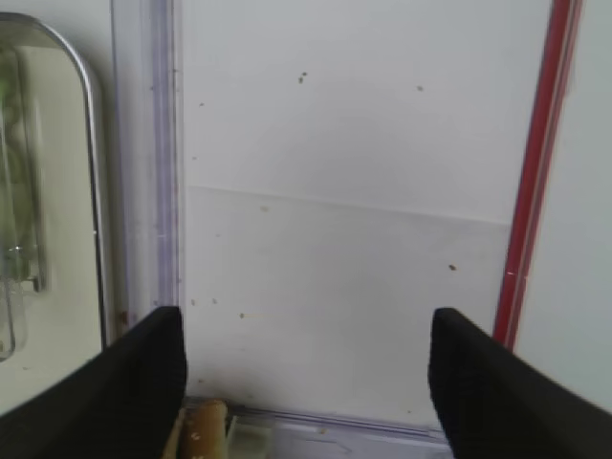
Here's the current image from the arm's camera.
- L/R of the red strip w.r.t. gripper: right
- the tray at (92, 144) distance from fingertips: 15.1 centimeters
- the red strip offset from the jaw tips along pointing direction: 9.6 centimeters
